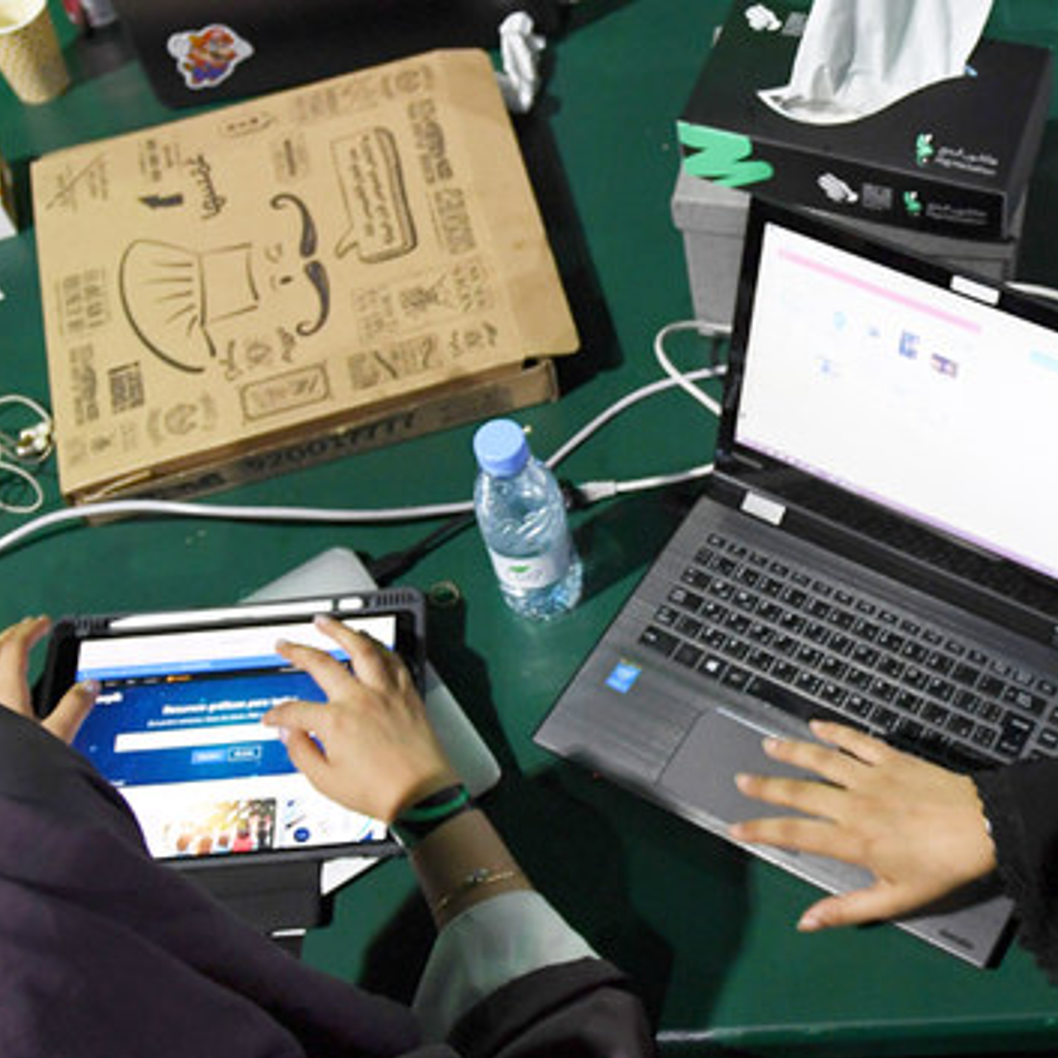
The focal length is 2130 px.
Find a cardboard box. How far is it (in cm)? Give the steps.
Location: (292, 280)
Opposite edges: (52, 358), (531, 202)
Size in the image = √((531 − 52)² + (358 − 202)²) = 504 px
Real size ≈ 34.5 cm
Depth = focal length × real size / size in the image = 2130 × 34.5 / 504 = 145.8 cm
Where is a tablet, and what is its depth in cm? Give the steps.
Location: (217, 723)
Opposite edges: (43, 708), (421, 684)
Size in the image = √((421 − 43)² + (708 − 684)²) = 379 px
Real size ≈ 22.9 cm
Depth = focal length × real size / size in the image = 2130 × 22.9 / 379 = 128.7 cm
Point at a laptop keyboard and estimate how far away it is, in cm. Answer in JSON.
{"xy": [852, 660], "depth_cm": 130.9}
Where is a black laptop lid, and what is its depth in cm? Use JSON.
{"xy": [960, 424], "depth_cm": 124.3}
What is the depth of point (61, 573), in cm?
143.2
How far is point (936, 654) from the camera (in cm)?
130.3
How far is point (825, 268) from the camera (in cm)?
122.8
